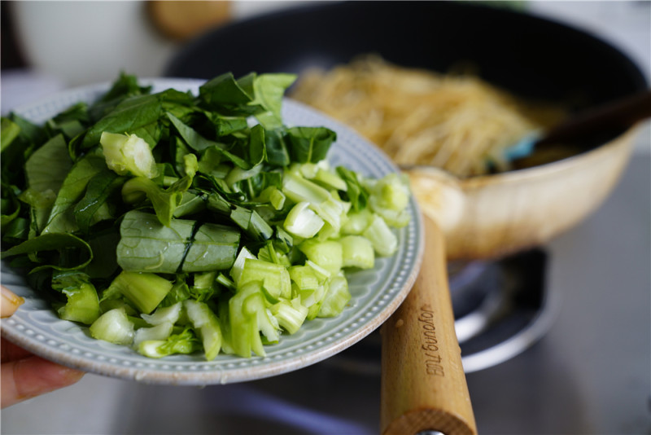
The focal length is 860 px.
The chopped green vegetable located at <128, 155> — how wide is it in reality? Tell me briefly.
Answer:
About 0.018 meters, judging by the image.
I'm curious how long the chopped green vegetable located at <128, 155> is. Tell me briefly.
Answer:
I'd say 0.029 meters.
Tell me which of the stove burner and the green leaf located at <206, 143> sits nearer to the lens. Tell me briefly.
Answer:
It's the green leaf.
